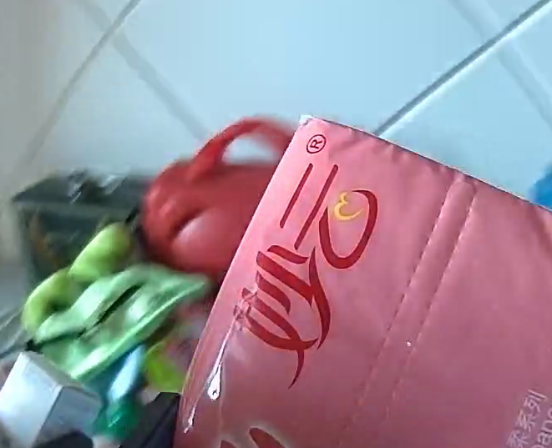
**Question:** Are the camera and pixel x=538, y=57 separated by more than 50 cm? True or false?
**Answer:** true

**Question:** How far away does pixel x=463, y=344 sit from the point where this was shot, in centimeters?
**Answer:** 9.2 cm

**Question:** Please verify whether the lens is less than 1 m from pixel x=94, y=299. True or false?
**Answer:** true

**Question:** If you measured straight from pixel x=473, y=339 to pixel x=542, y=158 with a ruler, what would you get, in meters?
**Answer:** 0.671 m

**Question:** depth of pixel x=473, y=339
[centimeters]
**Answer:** 9.2 cm

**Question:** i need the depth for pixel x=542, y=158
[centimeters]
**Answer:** 66.0 cm

